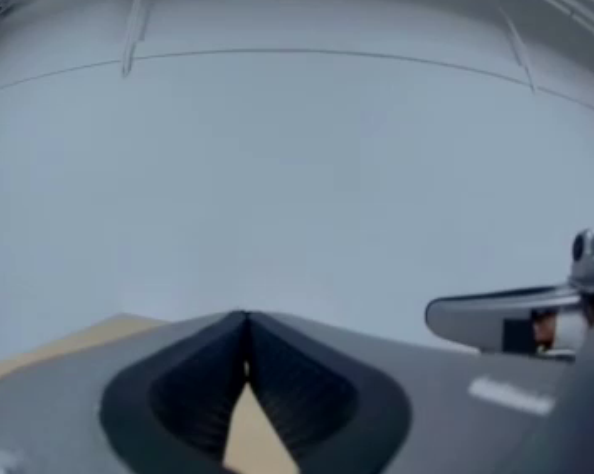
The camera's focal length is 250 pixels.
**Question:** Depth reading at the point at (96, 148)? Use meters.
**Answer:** around 1.006 m

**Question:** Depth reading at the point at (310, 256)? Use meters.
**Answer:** around 1.123 m

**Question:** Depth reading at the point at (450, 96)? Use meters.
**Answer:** around 1.277 m

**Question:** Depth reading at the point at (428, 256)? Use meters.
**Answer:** around 1.196 m

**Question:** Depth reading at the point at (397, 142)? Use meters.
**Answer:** around 1.214 m

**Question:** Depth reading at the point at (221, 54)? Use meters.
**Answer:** around 1.115 m

